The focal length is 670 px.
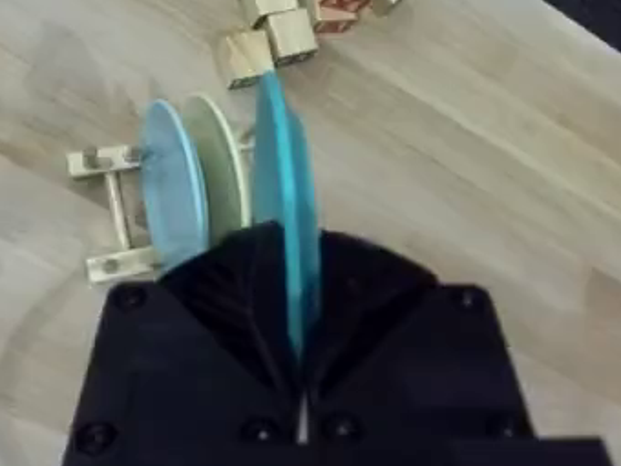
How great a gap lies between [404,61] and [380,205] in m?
0.114

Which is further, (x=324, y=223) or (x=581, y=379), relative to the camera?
(x=581, y=379)

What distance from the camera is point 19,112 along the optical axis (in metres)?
0.420

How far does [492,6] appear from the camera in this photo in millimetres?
535

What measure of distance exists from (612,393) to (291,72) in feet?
1.197

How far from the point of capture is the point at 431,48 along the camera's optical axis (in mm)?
516

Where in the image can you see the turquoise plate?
(285, 227)

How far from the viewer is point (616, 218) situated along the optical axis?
56.4cm

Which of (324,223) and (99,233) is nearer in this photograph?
(99,233)

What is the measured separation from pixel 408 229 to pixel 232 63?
0.587 feet

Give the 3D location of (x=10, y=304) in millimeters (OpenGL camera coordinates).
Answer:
(-187, -44, -415)

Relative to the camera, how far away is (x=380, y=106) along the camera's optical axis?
50.0 cm

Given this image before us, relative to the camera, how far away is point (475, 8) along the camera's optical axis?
0.530 m

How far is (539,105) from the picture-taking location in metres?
0.545

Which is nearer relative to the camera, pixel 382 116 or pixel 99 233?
pixel 99 233

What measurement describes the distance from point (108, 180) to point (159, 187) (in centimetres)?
4.7

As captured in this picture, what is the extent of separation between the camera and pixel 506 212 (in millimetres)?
530

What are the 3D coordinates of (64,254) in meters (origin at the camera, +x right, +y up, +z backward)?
(-0.158, -0.014, -0.426)

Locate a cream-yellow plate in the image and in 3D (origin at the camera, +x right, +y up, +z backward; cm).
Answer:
(227, 169), at (-4.5, 3.5, -35.8)
